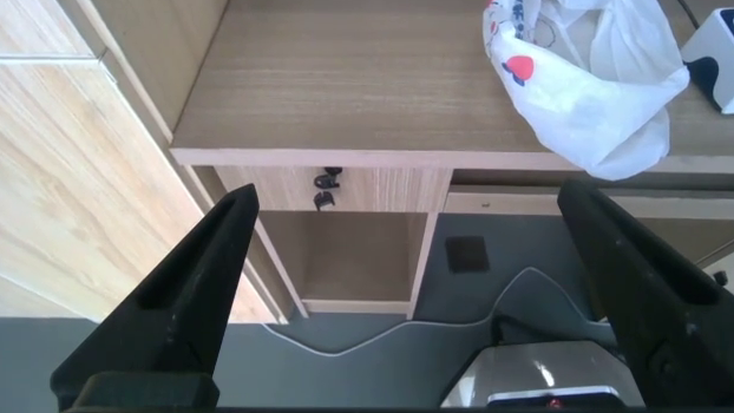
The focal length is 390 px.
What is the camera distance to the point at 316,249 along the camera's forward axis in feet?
3.29

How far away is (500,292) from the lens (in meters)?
1.06

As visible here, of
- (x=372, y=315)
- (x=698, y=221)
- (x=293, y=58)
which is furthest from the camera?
(x=372, y=315)

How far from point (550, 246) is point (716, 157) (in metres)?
0.75

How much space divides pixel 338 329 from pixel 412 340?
0.19 m

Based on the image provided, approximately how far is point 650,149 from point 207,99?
493 mm

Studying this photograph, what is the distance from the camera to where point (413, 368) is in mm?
950

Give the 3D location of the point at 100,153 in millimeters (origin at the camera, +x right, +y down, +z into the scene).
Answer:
(-298, -59, 436)

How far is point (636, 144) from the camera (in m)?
0.40

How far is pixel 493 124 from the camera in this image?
17.46 inches

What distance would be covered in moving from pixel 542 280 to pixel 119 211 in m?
1.01

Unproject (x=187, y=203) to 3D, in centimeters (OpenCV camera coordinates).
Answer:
(-24.1, -0.3, 52.1)

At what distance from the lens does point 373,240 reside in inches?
40.12

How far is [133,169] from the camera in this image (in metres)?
0.46

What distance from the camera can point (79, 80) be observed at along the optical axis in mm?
352

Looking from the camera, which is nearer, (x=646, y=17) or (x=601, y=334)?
(x=646, y=17)

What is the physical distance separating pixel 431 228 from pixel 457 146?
8.89 inches

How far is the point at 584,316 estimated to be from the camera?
1.02 meters

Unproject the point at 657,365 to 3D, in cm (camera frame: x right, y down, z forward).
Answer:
(6.4, 3.5, 8.4)

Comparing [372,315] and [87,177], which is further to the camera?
[372,315]

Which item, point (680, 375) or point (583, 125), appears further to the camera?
point (583, 125)

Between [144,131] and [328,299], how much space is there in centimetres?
62.5

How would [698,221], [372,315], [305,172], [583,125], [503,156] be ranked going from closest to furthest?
[583,125] < [503,156] < [305,172] < [698,221] < [372,315]
